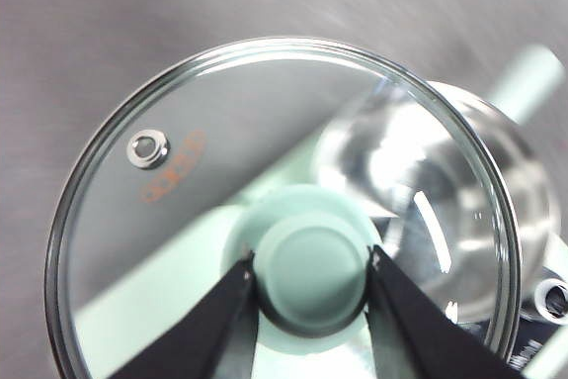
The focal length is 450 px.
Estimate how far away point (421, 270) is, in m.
0.155
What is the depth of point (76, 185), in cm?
14.3
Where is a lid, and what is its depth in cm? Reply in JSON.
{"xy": [286, 149], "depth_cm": 15.5}
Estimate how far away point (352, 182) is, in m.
0.156
